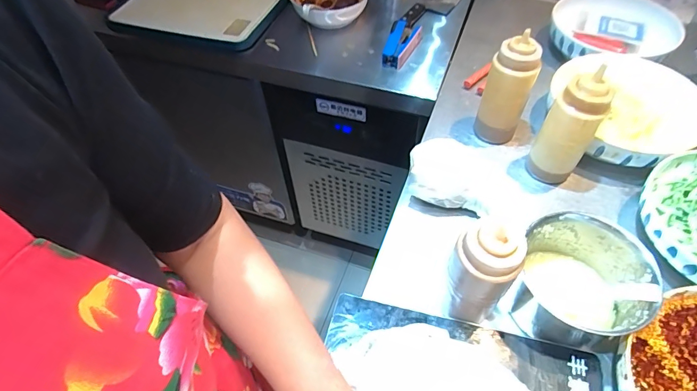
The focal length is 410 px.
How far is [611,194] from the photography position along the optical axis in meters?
0.624

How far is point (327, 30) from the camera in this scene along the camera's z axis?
86.0 cm

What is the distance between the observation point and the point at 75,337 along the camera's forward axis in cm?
16.8

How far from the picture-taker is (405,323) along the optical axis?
47.8 centimetres

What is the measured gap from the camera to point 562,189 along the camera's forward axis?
627 mm

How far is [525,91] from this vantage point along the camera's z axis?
0.603 m

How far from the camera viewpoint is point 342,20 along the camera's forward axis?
2.790 feet

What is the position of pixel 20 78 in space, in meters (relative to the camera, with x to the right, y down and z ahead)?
(-0.133, -0.047, 0.166)

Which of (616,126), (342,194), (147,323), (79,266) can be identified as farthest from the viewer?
(342,194)

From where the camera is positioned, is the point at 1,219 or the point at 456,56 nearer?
the point at 1,219

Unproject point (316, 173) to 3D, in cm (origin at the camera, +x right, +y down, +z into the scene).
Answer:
(-8.3, -5.8, 107.0)

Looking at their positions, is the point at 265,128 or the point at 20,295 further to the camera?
the point at 265,128

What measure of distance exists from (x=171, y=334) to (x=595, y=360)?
1.472 ft

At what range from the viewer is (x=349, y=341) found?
47.0 centimetres

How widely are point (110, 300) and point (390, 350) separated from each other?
1.133 ft

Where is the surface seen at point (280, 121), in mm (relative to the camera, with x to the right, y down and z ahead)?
(-158, -172, 956)

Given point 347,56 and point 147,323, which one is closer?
point 147,323

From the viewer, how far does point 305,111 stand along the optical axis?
895 millimetres

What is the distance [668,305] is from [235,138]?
952mm

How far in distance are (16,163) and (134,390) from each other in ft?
0.363

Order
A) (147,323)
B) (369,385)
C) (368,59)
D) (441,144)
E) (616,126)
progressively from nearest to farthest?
1. (147,323)
2. (369,385)
3. (441,144)
4. (616,126)
5. (368,59)

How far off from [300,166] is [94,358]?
2.988ft

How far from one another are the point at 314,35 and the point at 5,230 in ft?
2.564
